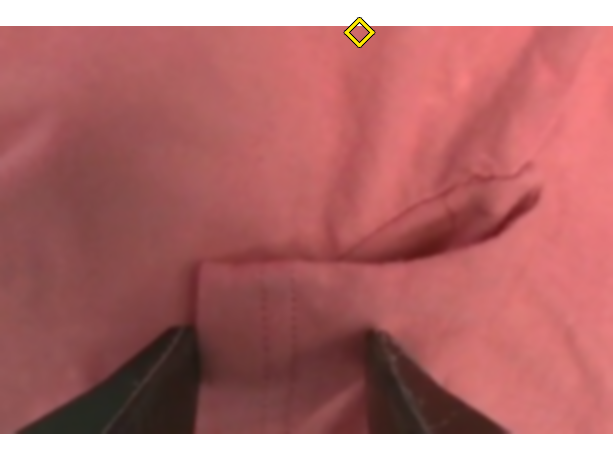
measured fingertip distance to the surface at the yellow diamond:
6.8 cm
